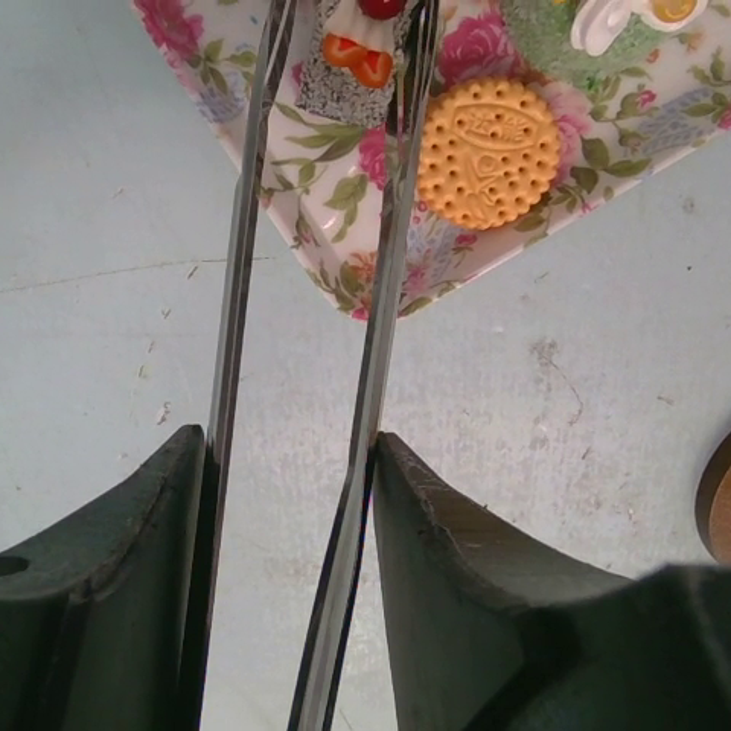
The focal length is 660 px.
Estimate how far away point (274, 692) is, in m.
0.330
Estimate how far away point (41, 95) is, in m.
0.217
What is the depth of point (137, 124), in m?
0.221
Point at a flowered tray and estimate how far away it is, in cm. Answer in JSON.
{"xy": [331, 200], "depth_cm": 22.8}
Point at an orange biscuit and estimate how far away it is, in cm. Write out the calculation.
Pixel: (486, 153)
Edges: (480, 231), (500, 77)
Size in the image = √((500 − 480)² + (231 − 77)²) = 155 px
Physical size ≈ 4.8 cm
Distance from the camera = focal length × physical size ÷ size in the image = 660 × 4.8 ÷ 155 = 20.4 cm
